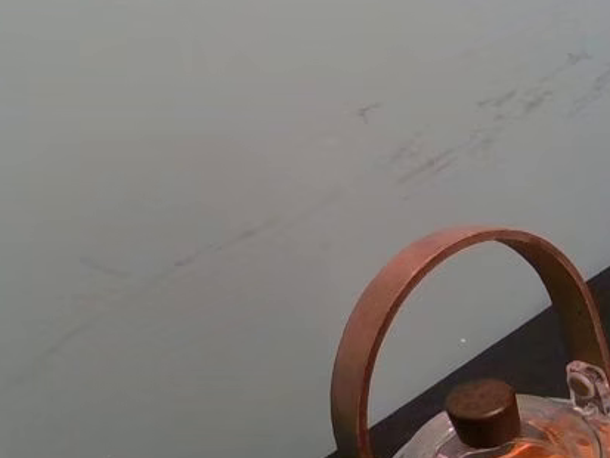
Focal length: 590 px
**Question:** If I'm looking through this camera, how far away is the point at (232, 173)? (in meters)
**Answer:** 0.40 m.

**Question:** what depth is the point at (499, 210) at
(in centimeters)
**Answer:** 48 cm.

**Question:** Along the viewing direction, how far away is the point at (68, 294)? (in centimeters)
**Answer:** 38 cm.

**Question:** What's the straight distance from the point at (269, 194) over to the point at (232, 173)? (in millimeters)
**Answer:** 30 mm.

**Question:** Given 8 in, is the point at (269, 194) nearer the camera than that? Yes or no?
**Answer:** No.

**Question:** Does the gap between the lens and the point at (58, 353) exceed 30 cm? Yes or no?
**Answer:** Yes.

